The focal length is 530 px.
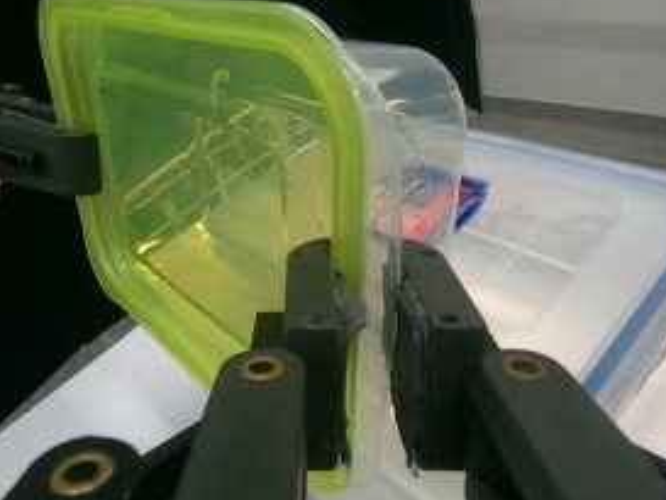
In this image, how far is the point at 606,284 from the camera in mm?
180

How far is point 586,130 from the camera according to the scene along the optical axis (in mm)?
1757

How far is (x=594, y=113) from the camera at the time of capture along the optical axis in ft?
5.749

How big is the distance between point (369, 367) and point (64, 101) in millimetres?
170

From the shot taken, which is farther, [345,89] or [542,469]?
[345,89]

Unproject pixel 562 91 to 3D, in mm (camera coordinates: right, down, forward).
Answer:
(756, -524, 1772)

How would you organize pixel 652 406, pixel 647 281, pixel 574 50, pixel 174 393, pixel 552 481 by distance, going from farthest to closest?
pixel 574 50 → pixel 174 393 → pixel 652 406 → pixel 647 281 → pixel 552 481

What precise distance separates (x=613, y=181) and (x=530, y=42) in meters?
1.727

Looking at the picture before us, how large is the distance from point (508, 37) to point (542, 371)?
6.285 ft

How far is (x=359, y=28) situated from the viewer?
1524mm

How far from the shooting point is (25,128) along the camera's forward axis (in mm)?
185

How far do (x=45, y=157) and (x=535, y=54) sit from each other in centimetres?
183.6

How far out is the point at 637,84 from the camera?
5.289 feet

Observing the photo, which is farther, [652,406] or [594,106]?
[594,106]

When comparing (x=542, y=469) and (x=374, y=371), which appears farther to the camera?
(x=374, y=371)

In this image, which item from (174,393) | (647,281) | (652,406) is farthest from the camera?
(174,393)

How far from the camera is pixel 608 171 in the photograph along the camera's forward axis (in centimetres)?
21.7

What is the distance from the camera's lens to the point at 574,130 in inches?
69.84

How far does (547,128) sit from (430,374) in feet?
6.327

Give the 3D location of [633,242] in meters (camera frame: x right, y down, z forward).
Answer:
(0.105, -0.003, 0.188)

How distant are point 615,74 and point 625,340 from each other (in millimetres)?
1751

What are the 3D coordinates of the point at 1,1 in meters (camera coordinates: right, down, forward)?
(-0.574, -0.431, 0.895)

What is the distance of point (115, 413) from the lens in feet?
1.790
